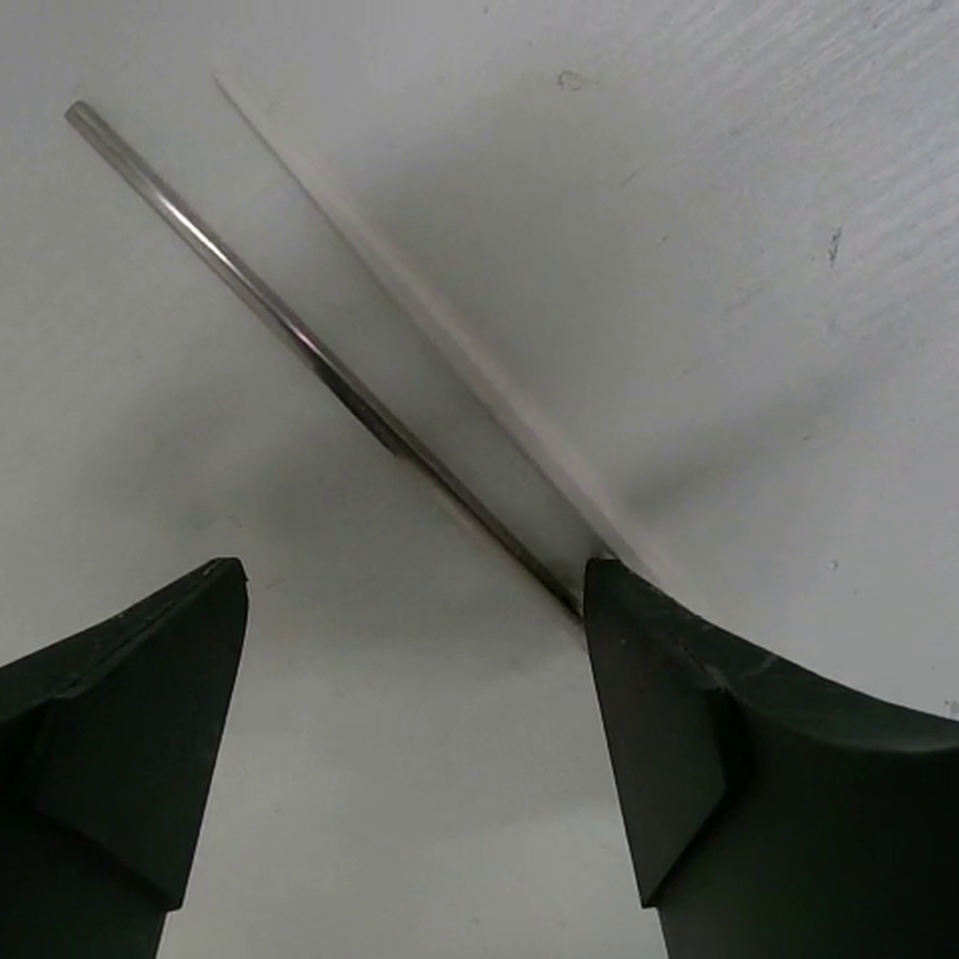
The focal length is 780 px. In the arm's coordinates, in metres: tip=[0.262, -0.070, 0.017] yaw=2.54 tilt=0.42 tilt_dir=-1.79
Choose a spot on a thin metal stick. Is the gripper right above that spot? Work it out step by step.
Thin metal stick: pixel (248, 288)
Spot straight below the gripper: (414, 557)
Offset right in the image ~ -0.027 m
Offset up in the image ~ 0.053 m
Image right, in the arm's axes = (cos(yaw), sin(yaw)) = (cos(2.54), sin(2.54)) = (-0.824, 0.566)
Image up, in the arm's axes = (-sin(yaw), cos(yaw)) = (-0.566, -0.824)
Move = offset right * image right + offset up * image up = -0.027 * (-0.824, 0.566) + 0.053 * (-0.566, -0.824) = (-0.008, -0.059) m
New position = tip + move = (0.262, -0.070) + (-0.008, -0.059) = (0.254, -0.129) m
Length of the move = sqrt((-0.008)**2 + (-0.059)**2) = 0.060 m
Lined up (within 0.02 m)? 0.060 >= 0.02, so no
